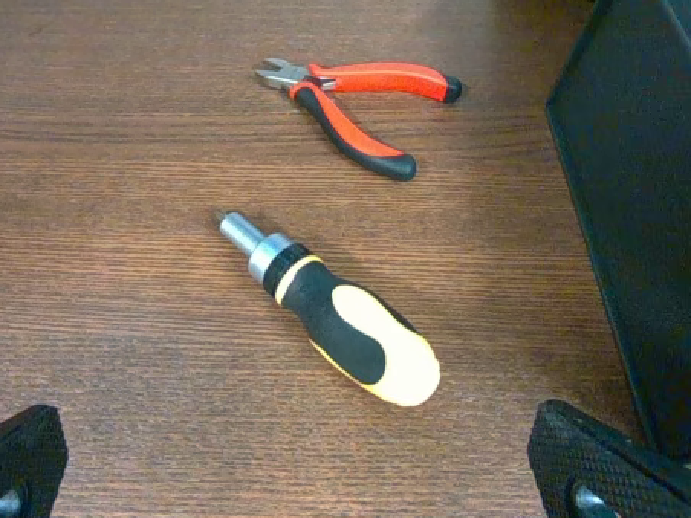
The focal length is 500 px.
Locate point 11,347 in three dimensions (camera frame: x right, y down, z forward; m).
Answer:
(-0.140, 0.037, 0.196)

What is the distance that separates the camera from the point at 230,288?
0.215m

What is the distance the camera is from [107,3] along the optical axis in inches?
12.32

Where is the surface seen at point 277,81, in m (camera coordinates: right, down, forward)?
(-0.038, -0.099, 0.273)

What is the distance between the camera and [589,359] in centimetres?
20.7

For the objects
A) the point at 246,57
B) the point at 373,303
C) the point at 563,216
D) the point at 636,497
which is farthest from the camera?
the point at 246,57

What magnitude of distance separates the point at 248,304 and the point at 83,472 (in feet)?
0.290

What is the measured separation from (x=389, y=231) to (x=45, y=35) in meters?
0.254

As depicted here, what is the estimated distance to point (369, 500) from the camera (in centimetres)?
17.6

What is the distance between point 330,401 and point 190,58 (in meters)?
0.218

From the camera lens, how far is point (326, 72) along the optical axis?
0.268m

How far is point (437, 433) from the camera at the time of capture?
189 mm

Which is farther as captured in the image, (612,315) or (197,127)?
(197,127)

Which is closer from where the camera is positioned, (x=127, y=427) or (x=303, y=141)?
(x=127, y=427)

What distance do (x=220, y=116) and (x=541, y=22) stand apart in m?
0.207

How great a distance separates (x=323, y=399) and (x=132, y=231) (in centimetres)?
11.9

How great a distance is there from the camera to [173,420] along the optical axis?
0.185 m

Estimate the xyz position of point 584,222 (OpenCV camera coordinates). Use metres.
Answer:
(0.109, -0.017, 0.237)

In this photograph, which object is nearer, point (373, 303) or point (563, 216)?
point (373, 303)

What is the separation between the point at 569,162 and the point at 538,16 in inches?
4.87

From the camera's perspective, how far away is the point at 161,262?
8.63 inches

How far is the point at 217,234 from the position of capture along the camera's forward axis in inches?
8.97

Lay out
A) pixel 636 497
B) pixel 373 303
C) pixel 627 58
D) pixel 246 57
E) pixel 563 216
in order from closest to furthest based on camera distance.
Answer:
1. pixel 636 497
2. pixel 373 303
3. pixel 627 58
4. pixel 563 216
5. pixel 246 57
